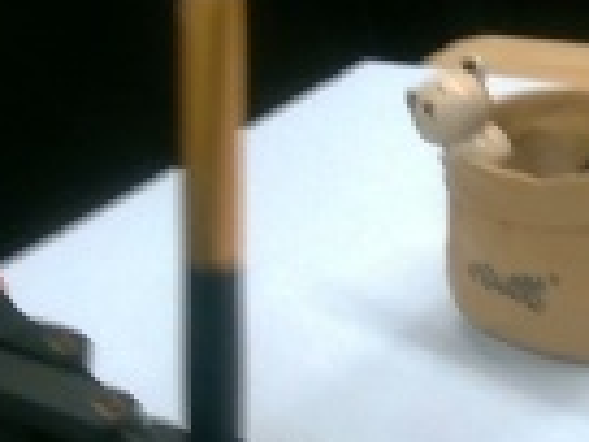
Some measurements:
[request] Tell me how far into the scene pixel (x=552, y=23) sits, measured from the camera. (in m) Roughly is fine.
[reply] 1.43
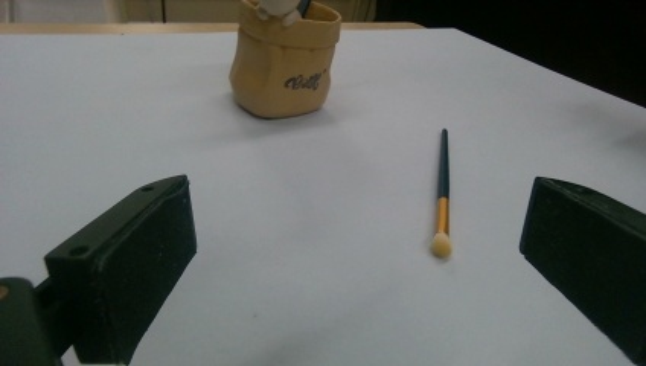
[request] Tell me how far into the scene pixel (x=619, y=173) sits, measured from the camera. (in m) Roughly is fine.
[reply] 0.31
